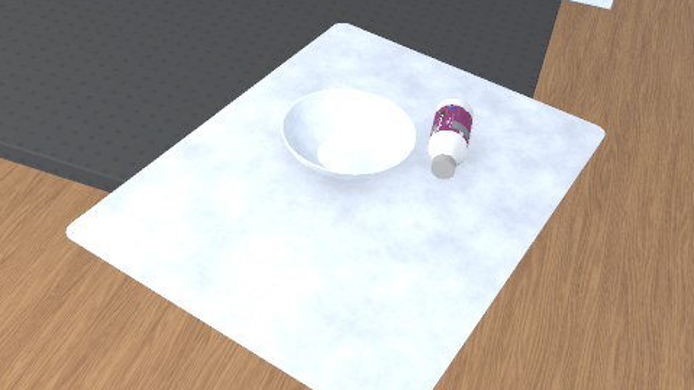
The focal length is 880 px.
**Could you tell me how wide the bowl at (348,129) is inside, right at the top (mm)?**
165

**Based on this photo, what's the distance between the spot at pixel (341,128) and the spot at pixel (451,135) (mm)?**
150

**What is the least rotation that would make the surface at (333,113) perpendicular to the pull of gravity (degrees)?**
39

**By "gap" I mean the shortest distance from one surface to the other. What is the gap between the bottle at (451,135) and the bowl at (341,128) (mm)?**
21

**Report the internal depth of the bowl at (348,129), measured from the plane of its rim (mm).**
42

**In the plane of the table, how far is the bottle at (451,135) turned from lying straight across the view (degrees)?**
77

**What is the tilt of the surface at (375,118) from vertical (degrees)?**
49

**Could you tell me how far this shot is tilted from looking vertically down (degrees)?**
47

